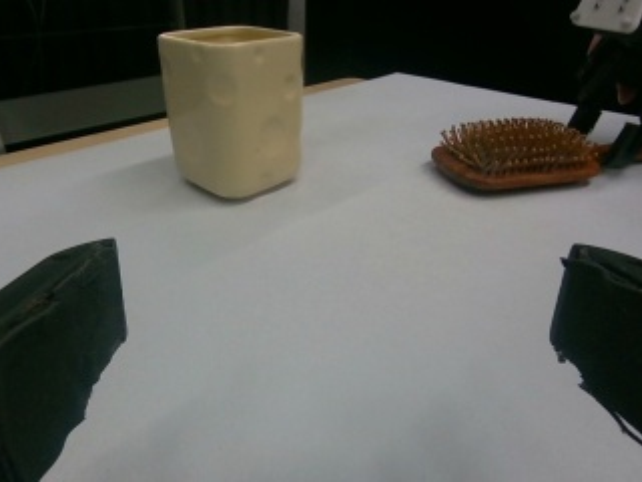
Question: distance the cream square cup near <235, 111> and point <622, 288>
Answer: 254 millimeters.

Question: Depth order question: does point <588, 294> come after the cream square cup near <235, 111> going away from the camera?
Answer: No.

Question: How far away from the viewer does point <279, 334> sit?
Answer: 213 millimeters.

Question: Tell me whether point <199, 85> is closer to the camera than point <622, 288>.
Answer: No.

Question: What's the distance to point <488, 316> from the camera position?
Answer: 230 millimeters.

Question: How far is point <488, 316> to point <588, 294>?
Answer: 154 millimeters.

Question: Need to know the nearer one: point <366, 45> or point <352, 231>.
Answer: Point <352, 231>.

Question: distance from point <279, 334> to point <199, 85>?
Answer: 173 millimeters.

